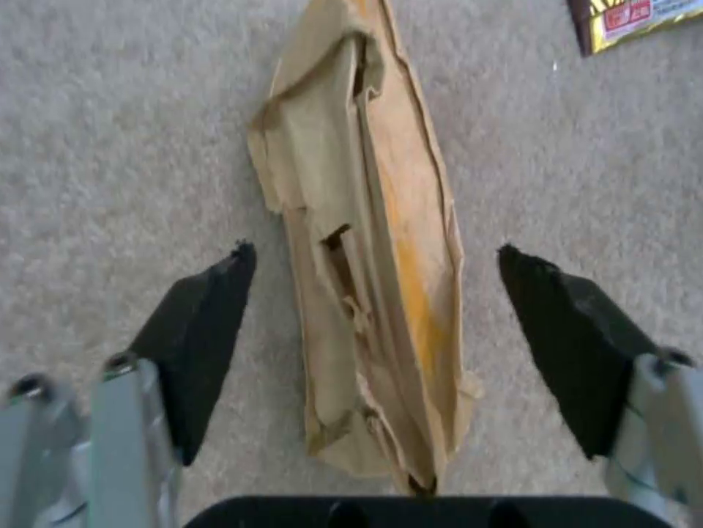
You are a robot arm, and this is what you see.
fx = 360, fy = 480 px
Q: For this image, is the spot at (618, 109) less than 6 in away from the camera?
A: No.
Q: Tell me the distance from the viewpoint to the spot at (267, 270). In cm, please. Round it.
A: It's about 19 cm away.
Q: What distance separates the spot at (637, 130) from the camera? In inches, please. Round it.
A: Estimated at 10 in.
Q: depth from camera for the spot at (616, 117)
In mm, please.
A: Approximately 240 mm.
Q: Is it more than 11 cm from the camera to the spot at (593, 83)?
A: Yes.
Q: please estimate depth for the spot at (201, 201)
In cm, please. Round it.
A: About 18 cm from the camera.
